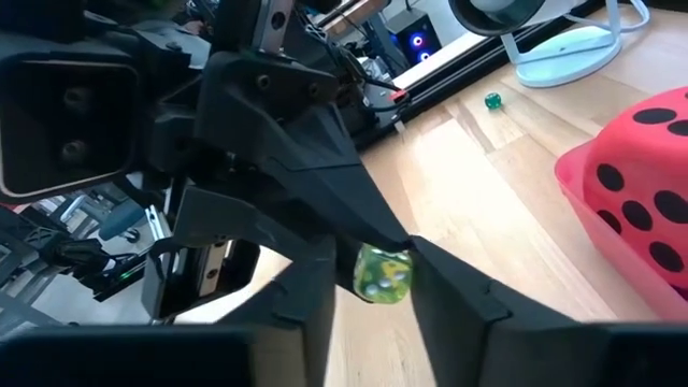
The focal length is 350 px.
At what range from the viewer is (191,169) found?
0.431 feet

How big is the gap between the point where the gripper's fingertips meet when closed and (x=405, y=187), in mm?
305

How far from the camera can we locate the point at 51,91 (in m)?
0.102

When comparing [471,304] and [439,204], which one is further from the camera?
[439,204]

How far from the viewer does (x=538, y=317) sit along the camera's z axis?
0.195 ft

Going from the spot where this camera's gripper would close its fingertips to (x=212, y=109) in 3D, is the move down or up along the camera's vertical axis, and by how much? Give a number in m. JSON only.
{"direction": "up", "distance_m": 0.045}

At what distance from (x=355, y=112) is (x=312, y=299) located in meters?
0.467

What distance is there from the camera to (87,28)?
0.365 feet

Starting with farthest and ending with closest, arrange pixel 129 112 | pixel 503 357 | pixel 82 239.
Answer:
pixel 82 239 → pixel 129 112 → pixel 503 357

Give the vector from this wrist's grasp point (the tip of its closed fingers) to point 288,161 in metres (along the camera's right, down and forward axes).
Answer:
(-0.028, -0.028, 0.001)

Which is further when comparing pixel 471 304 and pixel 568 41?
pixel 568 41

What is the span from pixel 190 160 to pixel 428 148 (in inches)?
13.83

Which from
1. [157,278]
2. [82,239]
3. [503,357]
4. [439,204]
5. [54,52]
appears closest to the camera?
[503,357]

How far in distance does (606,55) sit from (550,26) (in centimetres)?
11.6

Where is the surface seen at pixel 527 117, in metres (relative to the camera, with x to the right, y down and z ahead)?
(0.198, -0.078, 0.373)

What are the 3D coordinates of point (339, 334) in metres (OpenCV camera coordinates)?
(-0.003, 0.127, 0.308)

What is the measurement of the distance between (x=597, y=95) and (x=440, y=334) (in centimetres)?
36.5

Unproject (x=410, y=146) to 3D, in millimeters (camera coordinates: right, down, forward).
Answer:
(89, -58, 464)

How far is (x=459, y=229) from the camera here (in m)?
0.316

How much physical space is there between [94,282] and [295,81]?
76.8 centimetres

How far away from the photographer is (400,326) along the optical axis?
28.0cm

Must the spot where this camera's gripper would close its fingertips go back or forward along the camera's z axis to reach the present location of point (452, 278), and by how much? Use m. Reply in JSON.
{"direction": "back", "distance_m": 0.034}

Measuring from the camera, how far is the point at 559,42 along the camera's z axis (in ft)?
1.344

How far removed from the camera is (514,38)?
46.4 cm

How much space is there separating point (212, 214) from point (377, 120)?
0.417 meters

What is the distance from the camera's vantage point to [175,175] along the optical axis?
13.1 cm

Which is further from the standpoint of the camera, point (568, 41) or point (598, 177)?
point (568, 41)
